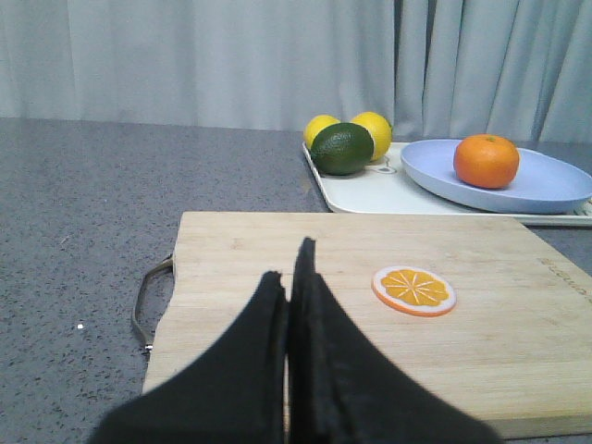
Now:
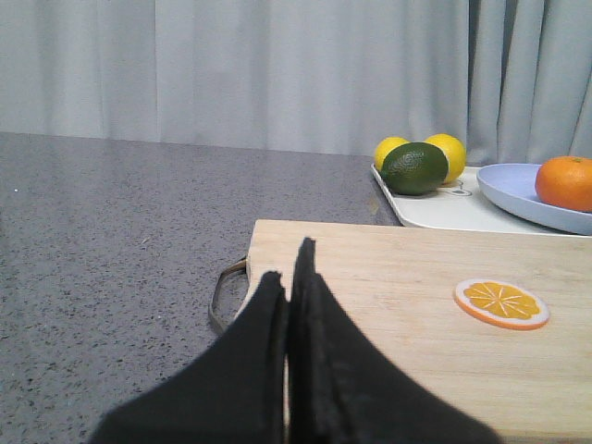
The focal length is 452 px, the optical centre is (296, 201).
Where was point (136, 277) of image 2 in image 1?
[55, 282]
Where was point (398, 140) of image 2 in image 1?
[327, 118]
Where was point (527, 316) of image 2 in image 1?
[436, 303]
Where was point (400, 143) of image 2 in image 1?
[328, 123]
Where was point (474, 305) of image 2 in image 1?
[389, 295]
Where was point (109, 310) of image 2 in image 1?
[26, 323]
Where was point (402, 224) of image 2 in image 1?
[330, 209]
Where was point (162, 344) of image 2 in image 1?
[83, 357]
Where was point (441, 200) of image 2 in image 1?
[367, 179]
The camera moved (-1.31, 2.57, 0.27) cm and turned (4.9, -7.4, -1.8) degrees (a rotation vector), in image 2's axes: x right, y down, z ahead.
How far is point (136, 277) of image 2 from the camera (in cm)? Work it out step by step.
Same point in image 1: (55, 282)
Lens distortion: small
Without the rotation = (55, 282) rotated by (-4.9, 7.4, 1.8) degrees = (119, 310)
Parallax in y = 310 − 277 = 33 px
Pixels from centre = 310 − 201 = 109 px
Depth = (focal length × move down − pixels from centre × move ahead) / parallax = (452 × 2.57 − 109 × 0.27) / 33 = (1161.64 − 29.43) / 33 = 1132.21 / 33 = 34.3 cm
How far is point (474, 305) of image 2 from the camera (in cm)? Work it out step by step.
Same point in image 1: (389, 295)
Lens distortion: small
Without the rotation = (389, 295) rotated by (-4.9, 7.4, 1.8) degrees = (451, 344)
Parallax in y = 344 − 305 = 39 px
Pixels from centre = 344 − 201 = 143 px
Depth = (focal length × move down − pixels from centre × move ahead) / parallax = (452 × 2.57 − 143 × 0.27) / 39 = (1161.64 − 38.61) / 39 = 1123.03 / 39 = 28.8 cm
